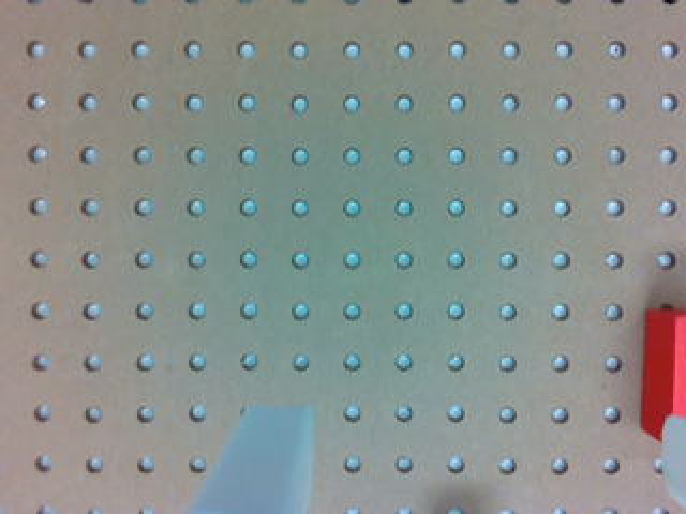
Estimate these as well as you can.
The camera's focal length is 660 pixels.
Guess how far the point at (x=646, y=480) is from the lens. (Unit: cm) Around 31.9 cm.
What's the depth to the point at (x=204, y=309)? (Unit: cm) Around 31.7 cm.
Find the depth of the point at (x=155, y=253). (Unit: cm) Around 31.6 cm.
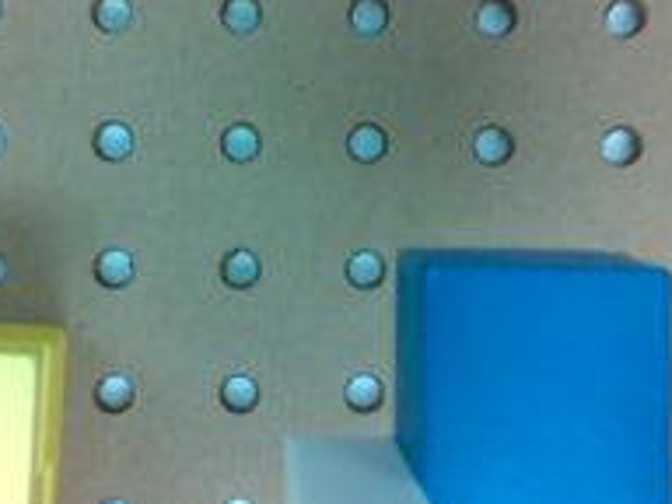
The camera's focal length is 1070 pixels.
Guess how far the point at (x=145, y=12) is from the lens. (Unit: cm) Around 20.2 cm.
What's the depth to the point at (x=96, y=397)? (Unit: cm) Around 21.0 cm.
Find the depth of the point at (x=624, y=1). (Unit: cm) Around 21.2 cm.
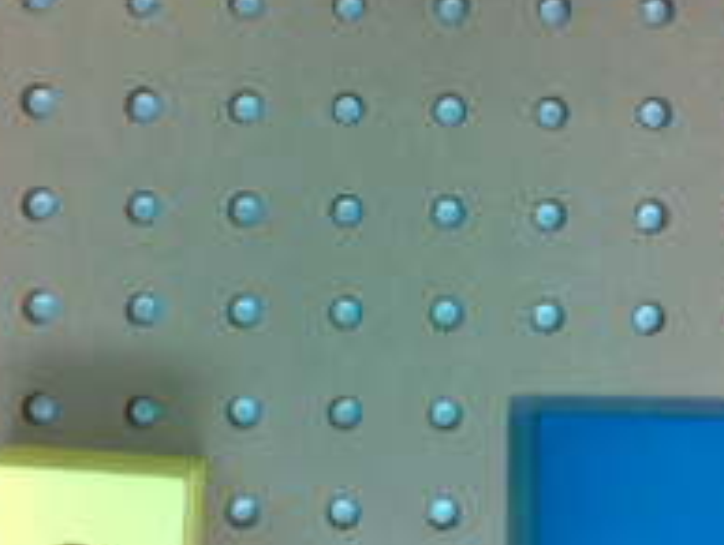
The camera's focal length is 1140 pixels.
Guess how far the point at (x=125, y=363) is from the lens. (Unit: cm) Around 27.8 cm.
What's the depth to the point at (x=31, y=490)? (Unit: cm) Around 24.8 cm.
Find the depth of the point at (x=169, y=431). (Unit: cm) Around 27.8 cm.
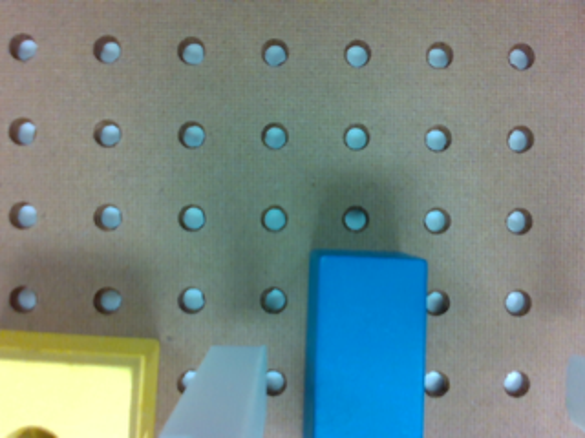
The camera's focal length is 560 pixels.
Guess how far the point at (x=428, y=238) is from the lens. (Unit: cm) Around 17.0 cm.
What's the depth to the point at (x=399, y=188)? (Unit: cm) Around 17.0 cm.
Find the depth of the point at (x=538, y=159). (Unit: cm) Around 17.1 cm.
